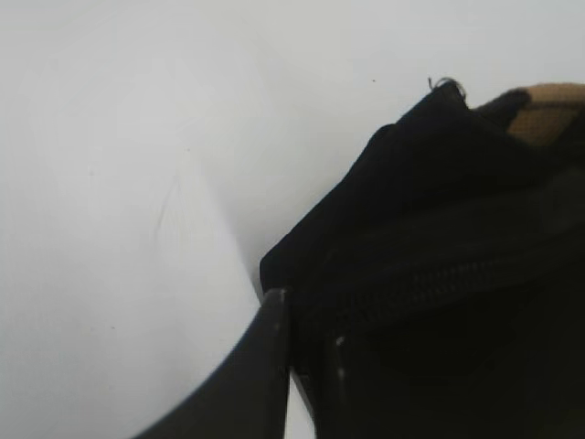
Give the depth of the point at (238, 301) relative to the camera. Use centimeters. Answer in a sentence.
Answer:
The distance between the lens and the point at (238, 301) is 29.3 cm.
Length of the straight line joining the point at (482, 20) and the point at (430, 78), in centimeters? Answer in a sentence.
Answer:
The point at (430, 78) lies at a distance from the point at (482, 20) of about 14.9 cm.
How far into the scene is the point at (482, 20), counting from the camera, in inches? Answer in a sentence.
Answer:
Looking through the camera, the point at (482, 20) is about 21.4 in away.
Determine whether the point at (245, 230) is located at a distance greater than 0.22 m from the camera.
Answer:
yes
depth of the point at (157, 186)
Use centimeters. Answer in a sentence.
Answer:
The point at (157, 186) appears at a camera distance of 32.5 cm.
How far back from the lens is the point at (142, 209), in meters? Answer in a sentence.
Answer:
The point at (142, 209) lies at roughly 0.312 m from the camera.
